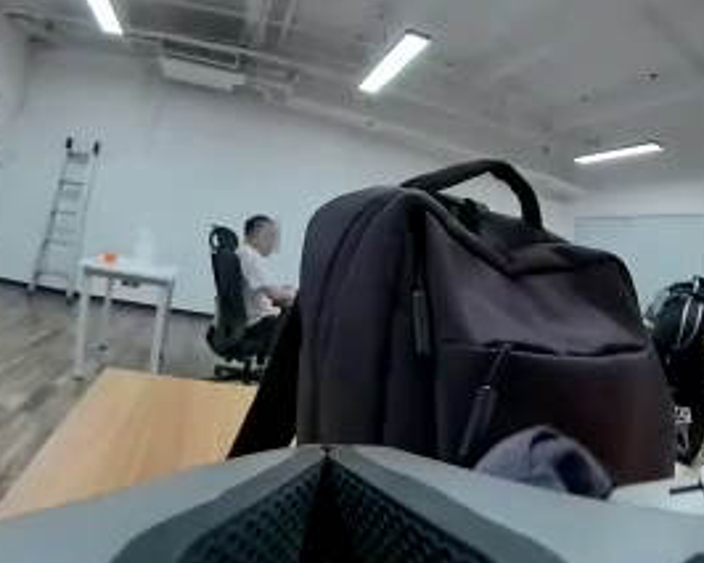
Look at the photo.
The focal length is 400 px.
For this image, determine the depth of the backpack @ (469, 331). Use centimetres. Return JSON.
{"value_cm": 20.4}

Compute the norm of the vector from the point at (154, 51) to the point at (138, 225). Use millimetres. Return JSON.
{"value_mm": 2144}

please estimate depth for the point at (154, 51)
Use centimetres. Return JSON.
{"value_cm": 401.6}

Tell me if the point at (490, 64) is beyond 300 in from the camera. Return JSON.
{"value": false}

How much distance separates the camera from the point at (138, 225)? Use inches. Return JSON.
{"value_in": 167.0}

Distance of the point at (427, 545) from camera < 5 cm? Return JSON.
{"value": false}

